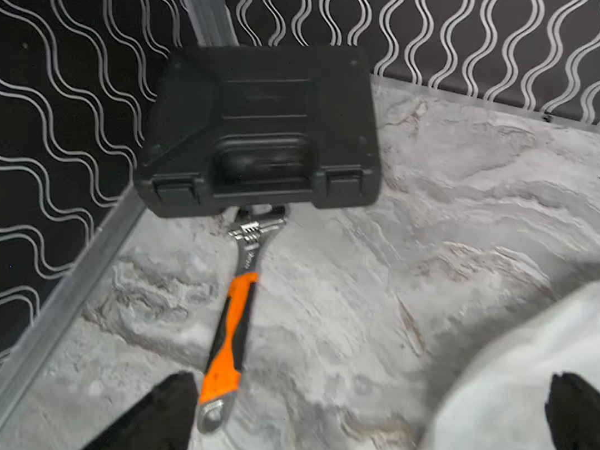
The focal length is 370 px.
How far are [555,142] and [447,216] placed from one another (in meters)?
0.184

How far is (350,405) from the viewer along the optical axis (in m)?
0.314

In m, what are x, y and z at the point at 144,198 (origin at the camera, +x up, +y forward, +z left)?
(0.028, 0.414, 0.150)

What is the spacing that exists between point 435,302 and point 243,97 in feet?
0.912

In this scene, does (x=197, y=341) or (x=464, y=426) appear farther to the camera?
(x=197, y=341)

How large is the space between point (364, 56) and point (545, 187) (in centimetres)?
25.6

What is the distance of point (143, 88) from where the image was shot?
437mm

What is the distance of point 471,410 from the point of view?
11.71 inches

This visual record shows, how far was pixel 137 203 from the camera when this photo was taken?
43.8 cm

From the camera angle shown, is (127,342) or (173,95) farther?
(173,95)

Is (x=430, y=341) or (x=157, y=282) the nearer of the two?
(x=430, y=341)

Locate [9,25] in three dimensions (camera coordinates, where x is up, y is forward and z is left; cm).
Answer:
(13.6, 30.6, 20.4)

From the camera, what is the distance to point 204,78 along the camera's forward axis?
430mm

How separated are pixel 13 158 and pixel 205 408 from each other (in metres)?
0.236

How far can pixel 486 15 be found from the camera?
392 millimetres

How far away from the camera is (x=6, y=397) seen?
37.1 cm

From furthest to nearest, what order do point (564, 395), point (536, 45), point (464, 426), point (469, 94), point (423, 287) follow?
1. point (469, 94)
2. point (536, 45)
3. point (423, 287)
4. point (464, 426)
5. point (564, 395)

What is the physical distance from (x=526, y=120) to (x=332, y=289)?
0.322m

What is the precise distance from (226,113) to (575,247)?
0.387 m

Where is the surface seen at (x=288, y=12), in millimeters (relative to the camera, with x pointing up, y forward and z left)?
(278, 512, 14)

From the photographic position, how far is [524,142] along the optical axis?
0.411 meters

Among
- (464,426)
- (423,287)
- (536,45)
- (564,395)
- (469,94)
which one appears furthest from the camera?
(469,94)

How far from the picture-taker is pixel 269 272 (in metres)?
0.378
